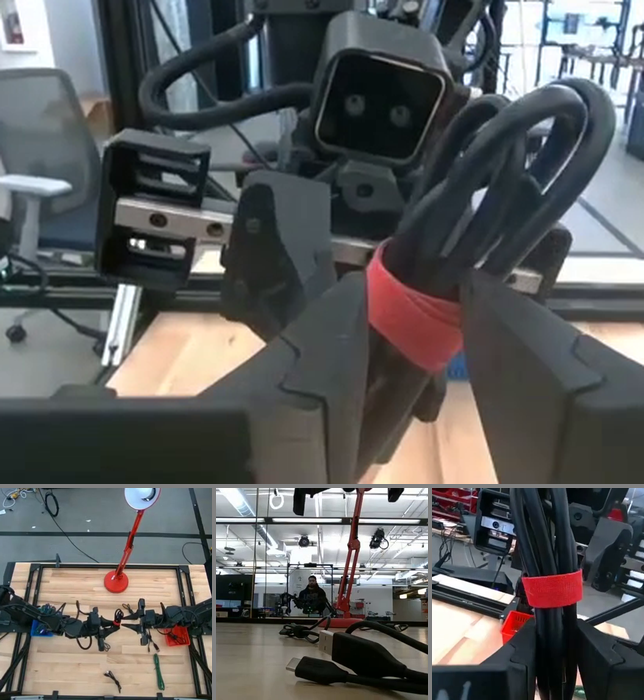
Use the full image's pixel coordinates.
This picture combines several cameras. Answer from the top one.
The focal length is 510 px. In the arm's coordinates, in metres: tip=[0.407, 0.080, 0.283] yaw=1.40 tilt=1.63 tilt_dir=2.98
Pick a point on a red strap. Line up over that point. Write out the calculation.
Red strap: pixel (421, 322)
Going straight down, the gripper lands at: (419, 324)
Gap right in the picture ≈ 0.000 m
Gap up in the picture ≈ -0.001 m
Picture right, in the arm's axes = (cos(yaw), sin(yaw)) = (cos(1.40), sin(1.40)) = (0.170, 0.985)
Picture up, in the arm's axes = (-sin(yaw), cos(yaw)) = (-0.985, 0.170)
Move = gap right × picture right + gap up × picture up = 0.000 × (0.170, 0.985) + (-0.001) × (-0.985, 0.170) = (0.001, 0.000) m
Target = tip + move = (0.407, 0.080) + (0.001, 0.000) = (0.408, 0.080) m
Length of the move = √(0.001² + 0.000²) = 0.001 m
Lined up before moving (within 0.02 m)? 0.001 < 0.02, so yes
